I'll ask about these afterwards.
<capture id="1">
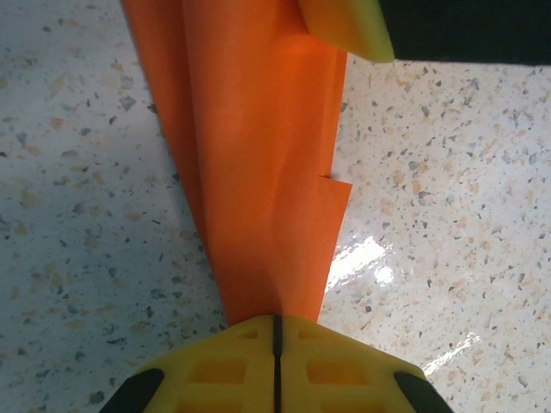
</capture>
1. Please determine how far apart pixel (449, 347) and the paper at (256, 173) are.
Straight line: 8.8 centimeters.
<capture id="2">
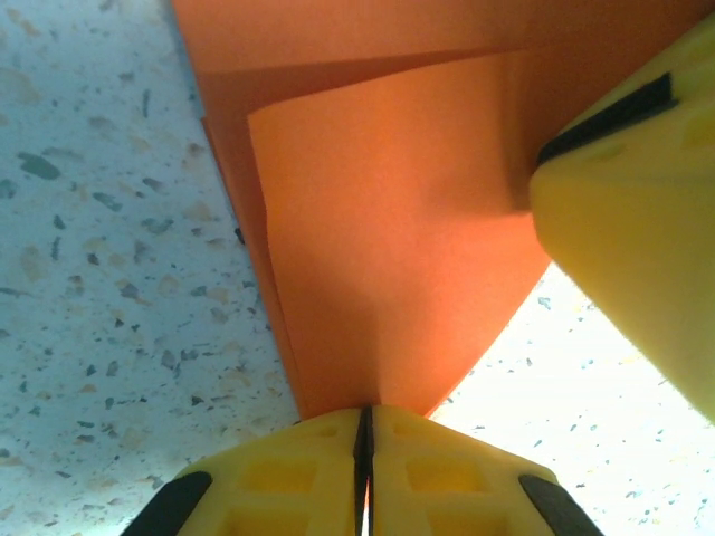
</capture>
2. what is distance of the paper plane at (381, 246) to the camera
Maybe 7.6 centimeters.
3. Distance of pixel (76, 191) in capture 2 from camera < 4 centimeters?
no
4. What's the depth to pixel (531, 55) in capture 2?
Approximately 7.0 centimeters.
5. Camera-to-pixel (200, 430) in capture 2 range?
Roughly 8.3 centimeters.
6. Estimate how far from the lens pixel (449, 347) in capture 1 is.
About 11.4 centimeters.
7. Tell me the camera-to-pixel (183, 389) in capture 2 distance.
7.9 centimeters.
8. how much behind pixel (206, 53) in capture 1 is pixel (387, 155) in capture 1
2.1 centimeters behind.
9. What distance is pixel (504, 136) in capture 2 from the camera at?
Roughly 7.4 centimeters.
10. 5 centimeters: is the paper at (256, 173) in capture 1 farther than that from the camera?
yes
